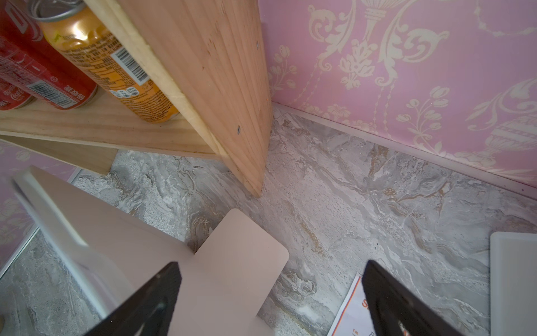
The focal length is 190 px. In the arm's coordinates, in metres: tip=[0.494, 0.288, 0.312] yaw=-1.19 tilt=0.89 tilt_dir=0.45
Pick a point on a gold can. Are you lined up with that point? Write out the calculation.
Gold can: at (77, 34)
Spot straight below the gripper: (282, 259)
Gap right in the image ≈ -0.131 m
Gap up in the image ≈ 0.138 m
Image right, in the arm's axes = (cos(yaw), sin(yaw)) = (cos(-1.19), sin(-1.19)) = (0.372, -0.928)
Image up, in the arm's axes = (-sin(yaw), cos(yaw)) = (0.928, 0.372)
Move = gap right × image right + gap up × image up = -0.131 × (0.372, -0.928) + 0.138 × (0.928, 0.372) = (0.079, 0.173) m
Target = tip + move = (0.494, 0.288) + (0.079, 0.173) = (0.573, 0.461) m
Length of the move = √(0.079² + 0.173²) = 0.190 m
Lined up (within 0.02 m)? 0.190 ≥ 0.02, so no
